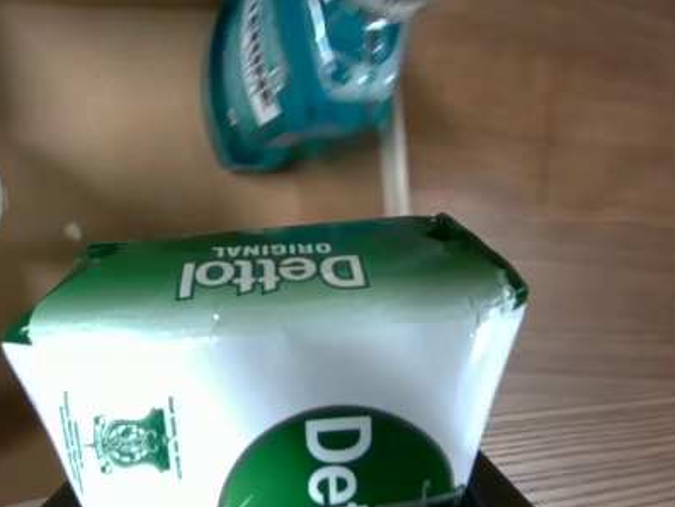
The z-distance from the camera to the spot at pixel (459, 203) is 325 mm.
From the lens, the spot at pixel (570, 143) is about 359 mm away.
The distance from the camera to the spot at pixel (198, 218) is 261 mm.
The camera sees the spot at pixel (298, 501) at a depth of 65 mm.
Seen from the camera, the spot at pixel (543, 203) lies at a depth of 351 mm.
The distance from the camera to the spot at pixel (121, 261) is 68 mm.
